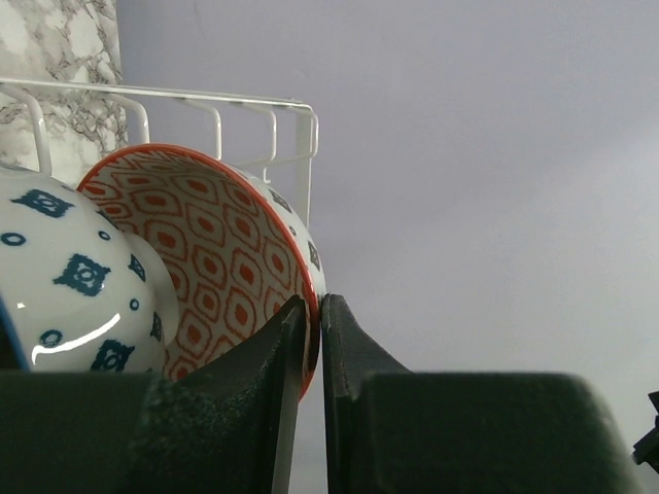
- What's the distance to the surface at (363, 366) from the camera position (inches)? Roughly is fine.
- 3 in
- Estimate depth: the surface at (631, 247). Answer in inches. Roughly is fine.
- 22 in
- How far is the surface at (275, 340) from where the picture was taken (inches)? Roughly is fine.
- 4 in
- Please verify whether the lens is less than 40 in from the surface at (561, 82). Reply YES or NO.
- YES
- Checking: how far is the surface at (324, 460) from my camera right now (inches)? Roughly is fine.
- 28 in
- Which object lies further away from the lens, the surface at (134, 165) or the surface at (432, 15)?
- the surface at (432, 15)
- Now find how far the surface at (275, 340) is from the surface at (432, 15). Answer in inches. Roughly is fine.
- 20 in
